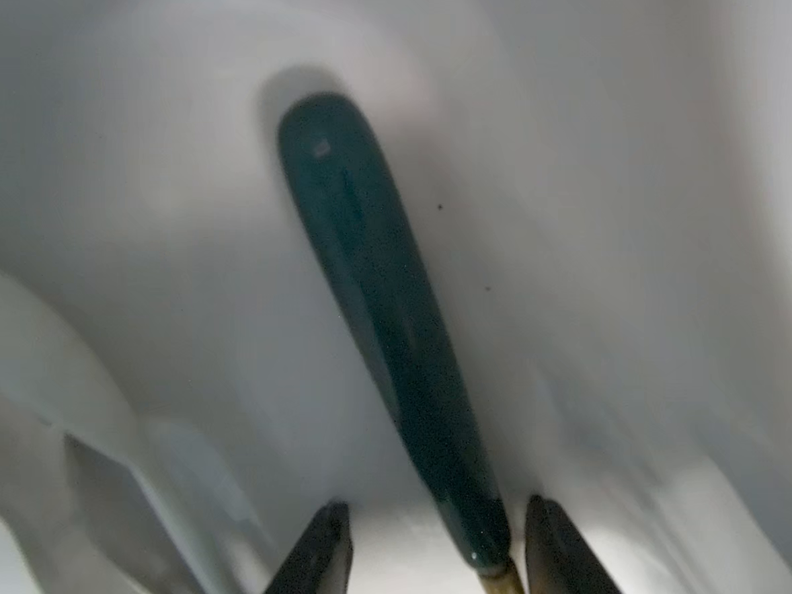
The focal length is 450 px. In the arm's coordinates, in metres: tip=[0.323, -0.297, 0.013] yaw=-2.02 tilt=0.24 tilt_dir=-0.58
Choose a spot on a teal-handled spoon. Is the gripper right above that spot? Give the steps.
Teal-handled spoon: pixel (364, 274)
Going straight down, the gripper lands at: (438, 503)
Offset right in the picture ≈ -0.012 m
Offset up in the picture ≈ 0.050 m
Picture right, in the arm's axes = (cos(yaw), sin(yaw)) = (cos(-2.02), sin(-2.02)) = (-0.434, -0.901)
Picture up, in the arm's axes = (-sin(yaw), cos(yaw)) = (0.901, -0.434)
Move = offset right × picture right + offset up × picture up = -0.012 × (-0.434, -0.901) + 0.050 × (0.901, -0.434) = (0.050, -0.011) m
Target = tip + move = (0.323, -0.297) + (0.050, -0.011) = (0.373, -0.308) m
Length of the move = √(0.050² + (-0.011)²) = 0.051 m
Lined up (within 0.02 m)? 0.051 ≥ 0.02, so no
